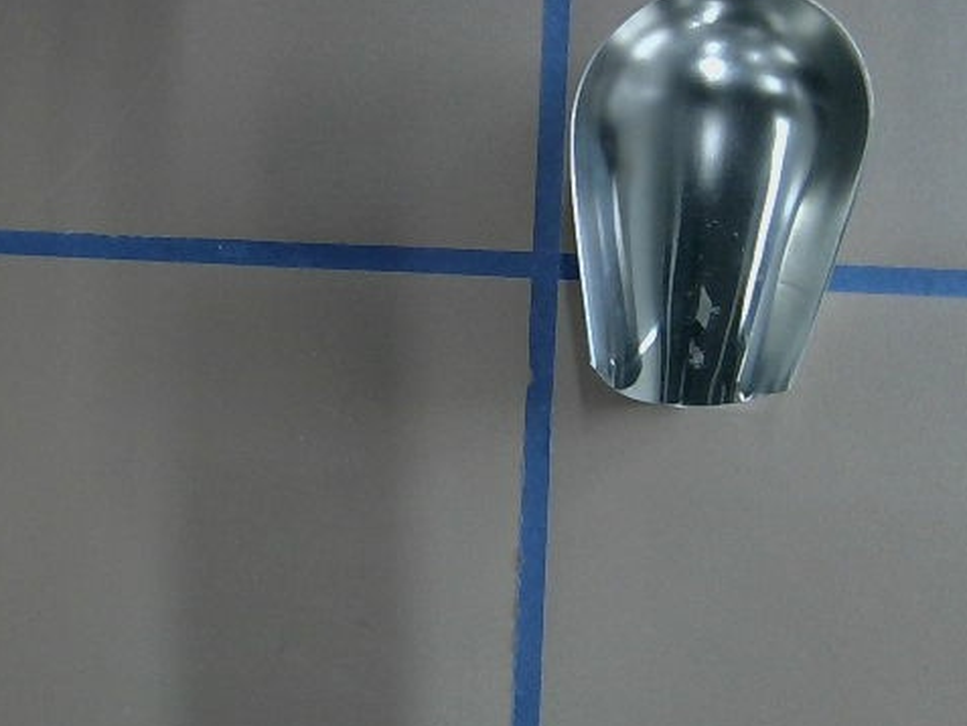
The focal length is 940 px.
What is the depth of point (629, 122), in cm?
32.4
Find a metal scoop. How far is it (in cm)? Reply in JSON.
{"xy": [722, 106], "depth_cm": 31.8}
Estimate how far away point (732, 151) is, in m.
0.319
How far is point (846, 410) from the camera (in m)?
0.343
